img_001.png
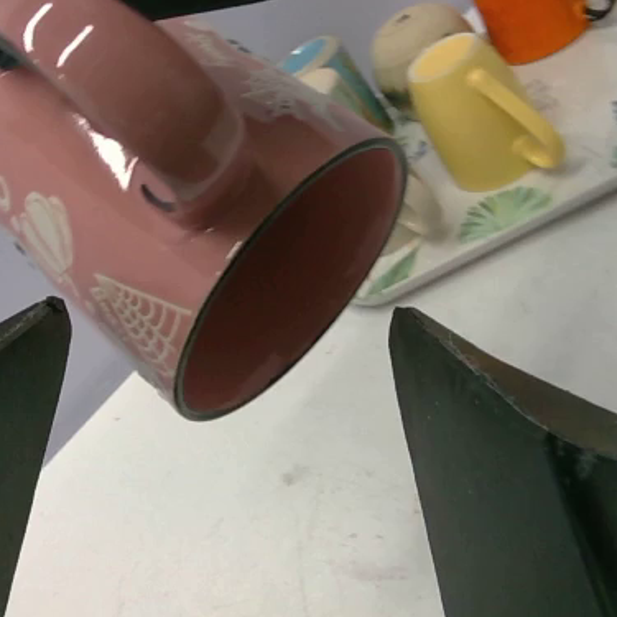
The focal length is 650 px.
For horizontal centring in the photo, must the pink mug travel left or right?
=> right
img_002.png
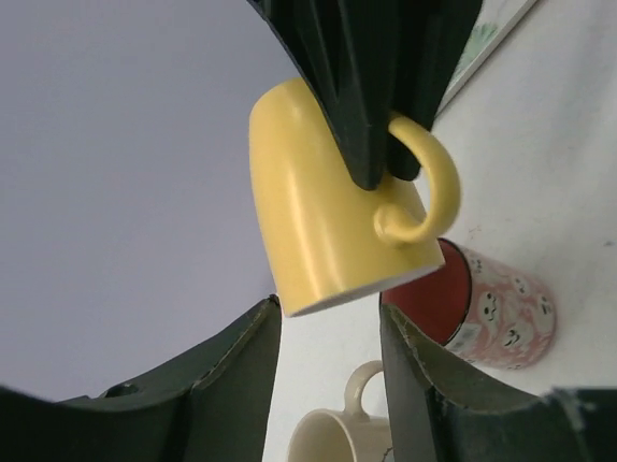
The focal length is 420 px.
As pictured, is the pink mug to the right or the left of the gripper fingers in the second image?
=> right
